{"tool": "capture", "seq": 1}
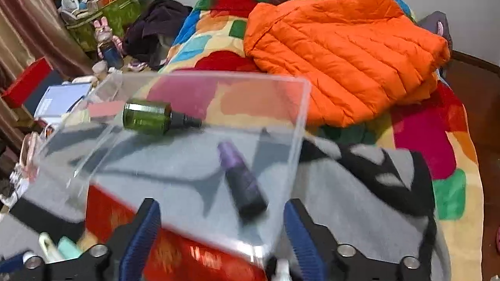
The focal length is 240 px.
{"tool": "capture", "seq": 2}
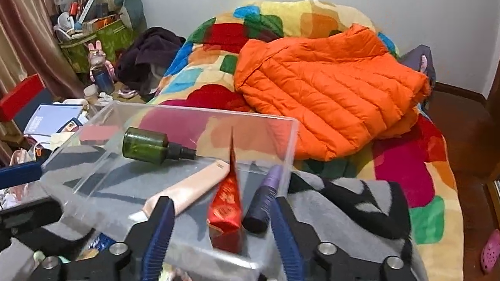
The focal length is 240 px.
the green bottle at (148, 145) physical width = 4cm
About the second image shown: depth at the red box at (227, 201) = 19cm
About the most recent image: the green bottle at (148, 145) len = 10cm
